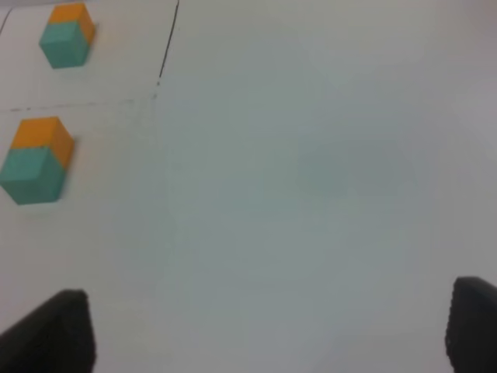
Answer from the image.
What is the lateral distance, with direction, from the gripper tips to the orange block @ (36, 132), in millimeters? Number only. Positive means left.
200
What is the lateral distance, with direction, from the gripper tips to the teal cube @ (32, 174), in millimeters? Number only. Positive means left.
189
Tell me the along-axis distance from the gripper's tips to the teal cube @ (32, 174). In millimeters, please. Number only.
307
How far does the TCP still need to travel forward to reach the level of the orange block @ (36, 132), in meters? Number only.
0.358
